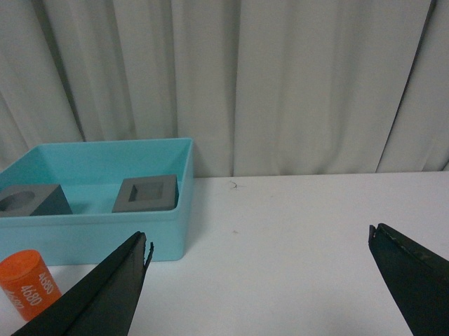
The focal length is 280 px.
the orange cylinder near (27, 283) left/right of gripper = left
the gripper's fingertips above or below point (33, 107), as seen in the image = below
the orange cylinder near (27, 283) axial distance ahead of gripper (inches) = 5.2
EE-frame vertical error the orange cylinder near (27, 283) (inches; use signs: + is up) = -7.8
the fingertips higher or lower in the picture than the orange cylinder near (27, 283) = higher
